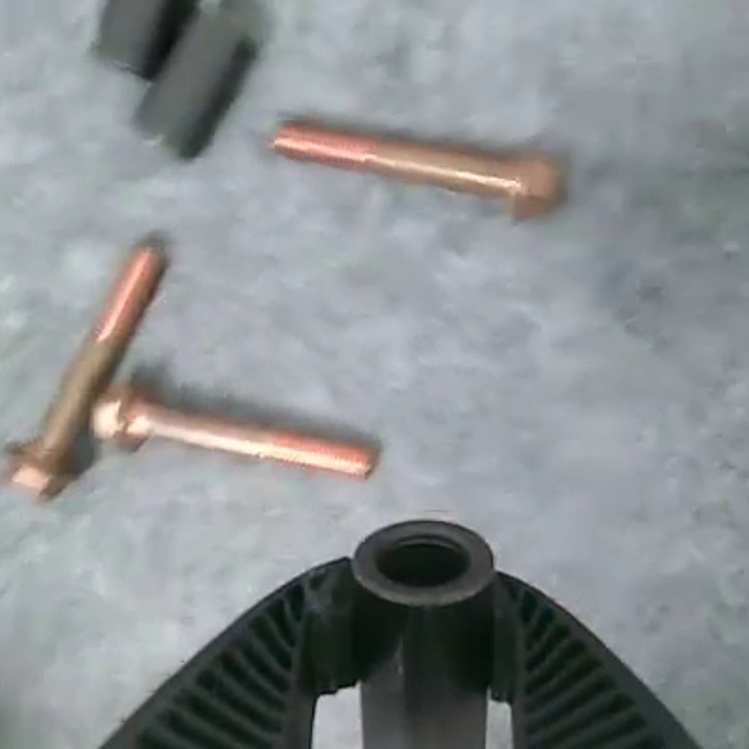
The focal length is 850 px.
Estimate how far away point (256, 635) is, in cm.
10.9
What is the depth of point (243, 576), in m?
0.246
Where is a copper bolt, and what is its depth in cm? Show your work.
Pixel: (527, 179)
Opposite edges: (276, 151), (561, 191)
Apparent span = √((561 − 276)² + (191 − 151)²) = 288 px
True span ≈ 7.5 cm
Distance from the camera = focal length × true span / apparent span = 850 × 7.5 / 288 = 22.1 cm
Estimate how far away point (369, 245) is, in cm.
22.9
